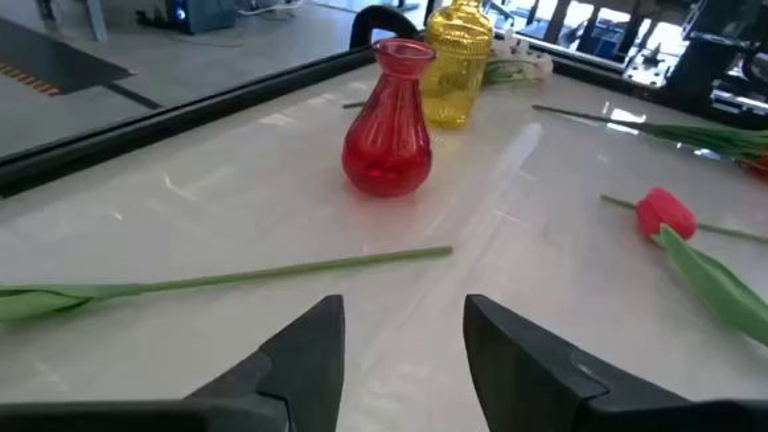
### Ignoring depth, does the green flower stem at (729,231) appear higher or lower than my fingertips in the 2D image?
The green flower stem at (729,231) is higher in the 2D image.

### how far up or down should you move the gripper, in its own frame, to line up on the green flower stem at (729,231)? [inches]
Go 2.2 inches down.

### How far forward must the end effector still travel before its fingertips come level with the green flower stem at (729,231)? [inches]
Estimated 9.4 inches.

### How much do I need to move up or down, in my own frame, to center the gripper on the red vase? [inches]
Just 0.7 inches up.

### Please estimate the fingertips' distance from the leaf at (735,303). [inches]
The gap is 10.8 inches.

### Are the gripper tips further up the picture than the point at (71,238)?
No.

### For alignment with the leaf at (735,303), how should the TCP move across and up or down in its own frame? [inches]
Move 8.8 inches to the right and 2.9 inches down.

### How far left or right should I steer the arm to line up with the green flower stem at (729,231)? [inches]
Maybe 11.5 inches to the right.

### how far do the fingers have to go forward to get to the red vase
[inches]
7.8 inches more.

